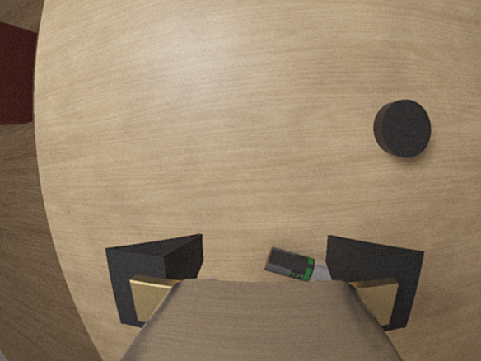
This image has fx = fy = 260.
* **fingertips to the battery along approach axis:** 1.9 inches
* **fingers to the point at (327, 29) forward along the gripper's axis:** 2.0 inches
* **fingertip closer (the point at (302, 33) or the cap):** the cap
* **forward gap from the gripper tips along the approach axis to the point at (403, 58):** 1.8 inches
* **offset from gripper axis to the battery:** 1.0 inches to the right, 1.3 inches down
* **vertical aim offset for the point at (403, 58), gripper frame:** 5.3 inches up
* **the point at (327, 29) above/below tool axis (wrist cam):** 6.1 inches up
